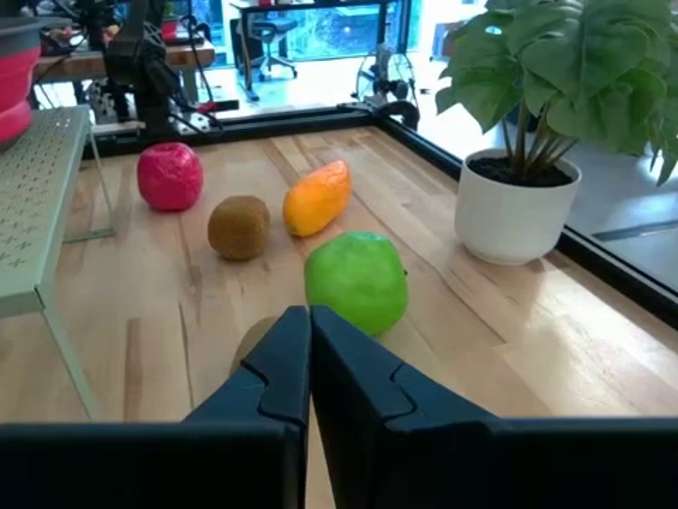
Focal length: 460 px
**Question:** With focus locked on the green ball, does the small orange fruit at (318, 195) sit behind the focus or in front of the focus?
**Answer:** behind the focus

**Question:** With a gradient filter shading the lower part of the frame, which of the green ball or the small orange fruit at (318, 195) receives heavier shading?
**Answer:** the green ball

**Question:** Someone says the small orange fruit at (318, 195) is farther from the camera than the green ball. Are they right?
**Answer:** yes

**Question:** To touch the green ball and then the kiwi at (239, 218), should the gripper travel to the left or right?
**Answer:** left

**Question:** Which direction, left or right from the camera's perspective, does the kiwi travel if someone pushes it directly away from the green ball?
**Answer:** left

